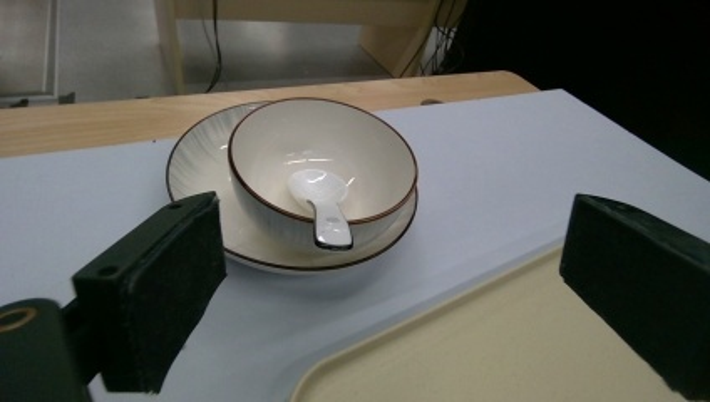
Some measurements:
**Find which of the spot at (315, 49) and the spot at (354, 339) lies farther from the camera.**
My answer is the spot at (315, 49).

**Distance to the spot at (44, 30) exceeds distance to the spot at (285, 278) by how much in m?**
Around 1.43 metres deeper.

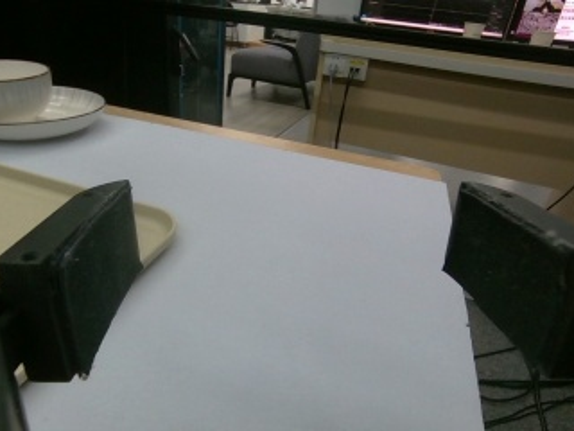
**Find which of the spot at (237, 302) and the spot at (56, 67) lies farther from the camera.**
My answer is the spot at (56, 67).

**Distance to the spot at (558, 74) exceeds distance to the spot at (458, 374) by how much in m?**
Around 1.05 metres deeper.

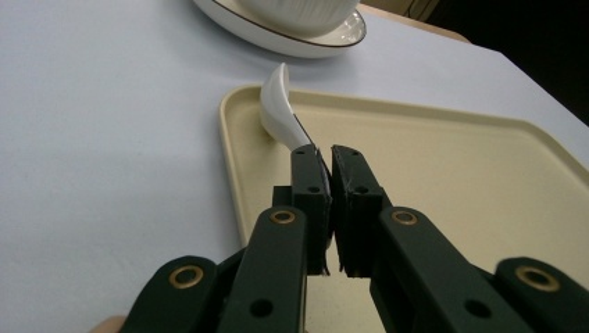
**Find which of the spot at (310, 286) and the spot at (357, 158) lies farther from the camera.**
My answer is the spot at (310, 286).

